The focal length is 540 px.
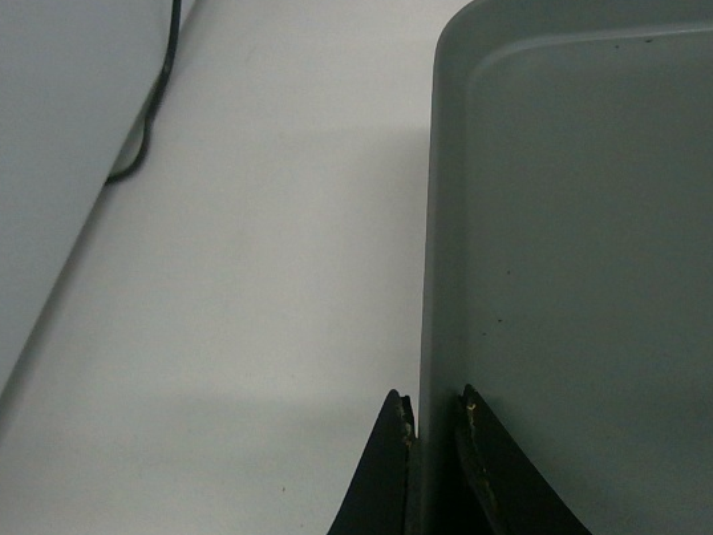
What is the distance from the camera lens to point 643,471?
92 mm

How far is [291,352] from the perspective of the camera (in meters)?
0.189

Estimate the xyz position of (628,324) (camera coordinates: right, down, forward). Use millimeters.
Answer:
(56, 12, 107)

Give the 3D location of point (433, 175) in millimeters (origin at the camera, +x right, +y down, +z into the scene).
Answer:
(18, -22, 127)

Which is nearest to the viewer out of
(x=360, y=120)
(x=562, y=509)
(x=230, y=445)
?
(x=562, y=509)

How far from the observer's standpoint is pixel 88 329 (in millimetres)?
213

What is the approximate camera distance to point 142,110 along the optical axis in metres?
0.269

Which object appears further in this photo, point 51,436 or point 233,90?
point 233,90

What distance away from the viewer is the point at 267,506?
159mm

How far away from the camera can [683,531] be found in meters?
0.086

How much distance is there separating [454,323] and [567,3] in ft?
0.324

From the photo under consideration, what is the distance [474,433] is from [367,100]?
205 mm

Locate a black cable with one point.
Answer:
(157, 92)

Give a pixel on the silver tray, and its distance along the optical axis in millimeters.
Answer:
(602, 225), 122 millimeters

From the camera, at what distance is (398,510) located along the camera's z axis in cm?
6.9

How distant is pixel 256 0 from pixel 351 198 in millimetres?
167

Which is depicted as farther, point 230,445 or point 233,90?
point 233,90

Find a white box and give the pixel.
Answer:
(17, 158)

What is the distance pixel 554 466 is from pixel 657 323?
1.45 inches

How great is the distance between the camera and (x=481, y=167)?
5.36 inches
